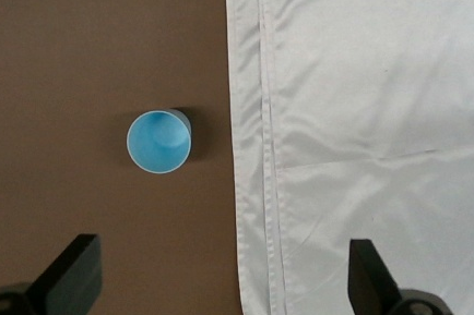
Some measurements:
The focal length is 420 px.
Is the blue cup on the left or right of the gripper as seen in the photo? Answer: left
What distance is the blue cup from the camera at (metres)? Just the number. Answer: 0.579
